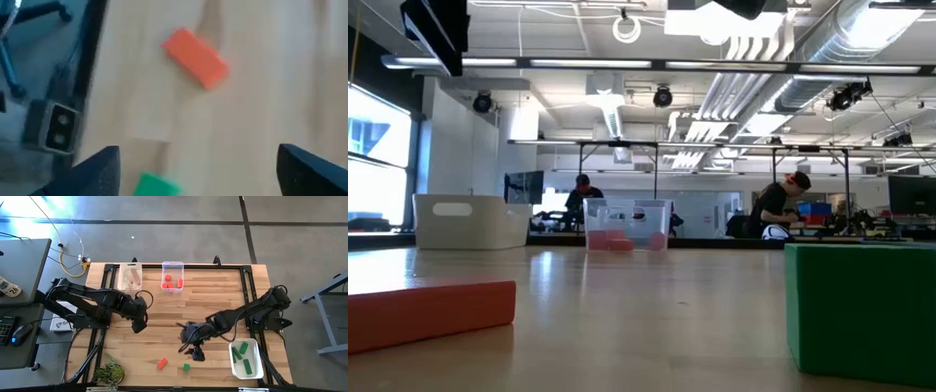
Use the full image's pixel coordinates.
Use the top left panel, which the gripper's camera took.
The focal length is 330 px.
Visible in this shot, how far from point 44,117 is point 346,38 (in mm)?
275

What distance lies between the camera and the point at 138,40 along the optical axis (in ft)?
1.16

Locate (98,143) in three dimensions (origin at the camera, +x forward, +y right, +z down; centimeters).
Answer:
(33.1, -7.5, 4.5)

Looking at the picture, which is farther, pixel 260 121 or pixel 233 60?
pixel 233 60

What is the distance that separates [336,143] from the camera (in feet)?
0.89

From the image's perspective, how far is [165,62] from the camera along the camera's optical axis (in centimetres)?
33.6

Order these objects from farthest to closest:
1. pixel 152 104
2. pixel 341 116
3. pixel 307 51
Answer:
pixel 152 104 > pixel 307 51 > pixel 341 116

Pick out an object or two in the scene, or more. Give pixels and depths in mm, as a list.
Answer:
- bar (196,58): 312 mm
- cube (155,195): 270 mm

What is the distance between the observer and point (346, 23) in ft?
0.98

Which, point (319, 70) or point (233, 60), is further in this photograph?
point (233, 60)

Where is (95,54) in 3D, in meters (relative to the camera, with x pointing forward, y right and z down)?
(0.361, -0.086, -0.047)

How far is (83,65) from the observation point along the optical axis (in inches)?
14.25

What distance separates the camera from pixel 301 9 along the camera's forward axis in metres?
0.31

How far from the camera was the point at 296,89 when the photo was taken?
0.962 ft

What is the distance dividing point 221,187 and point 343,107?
12.2cm

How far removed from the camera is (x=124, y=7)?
37.0 cm

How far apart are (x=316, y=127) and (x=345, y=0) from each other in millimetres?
121

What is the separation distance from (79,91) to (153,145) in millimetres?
103
